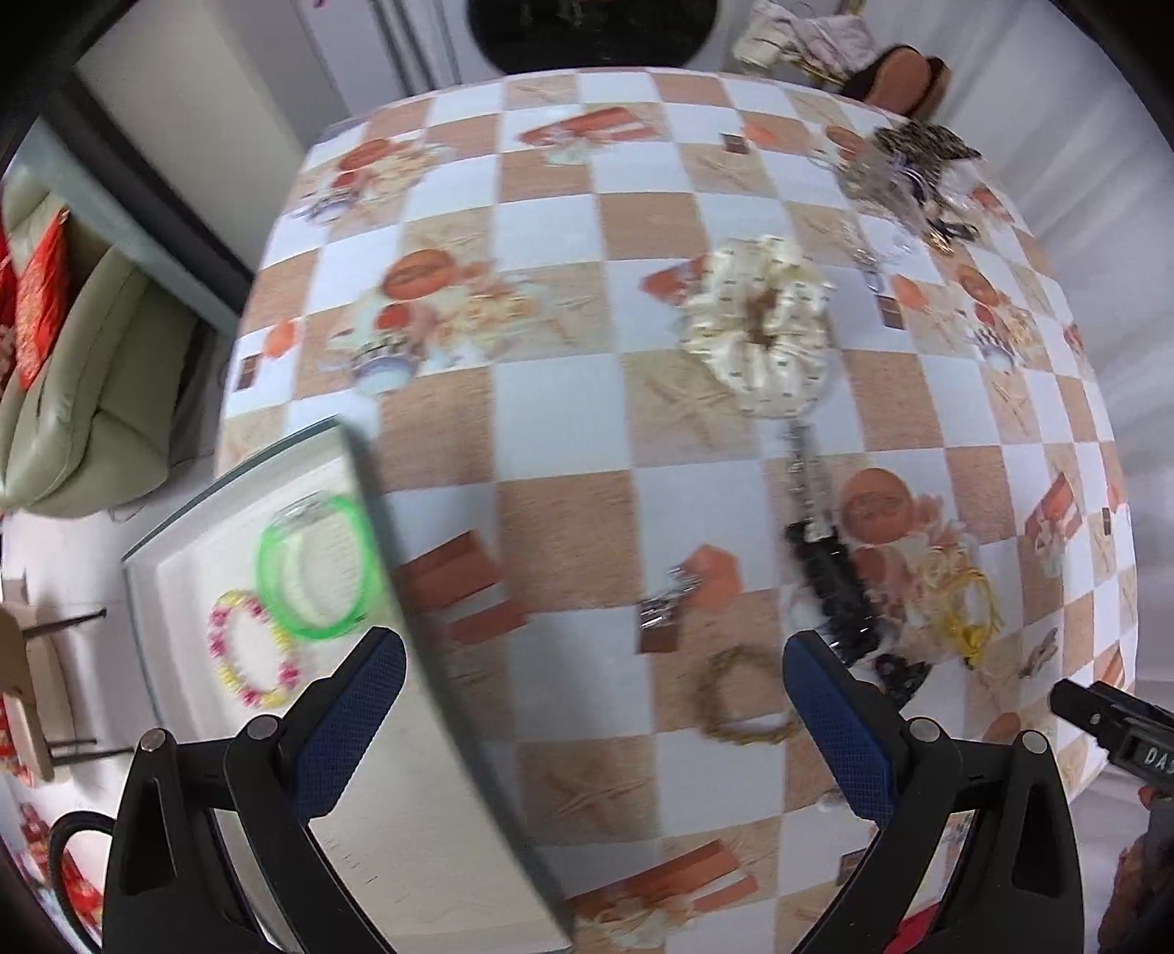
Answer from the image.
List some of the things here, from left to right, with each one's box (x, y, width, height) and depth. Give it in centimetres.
- pink beaded bracelet: [208, 590, 93, 119], 19.9 cm
- green bracelet: [256, 493, 123, 147], 21.0 cm
- white scrunchie: [682, 236, 152, 182], 20.8 cm
- brown beaded bracelet: [695, 644, 107, 101], 19.8 cm

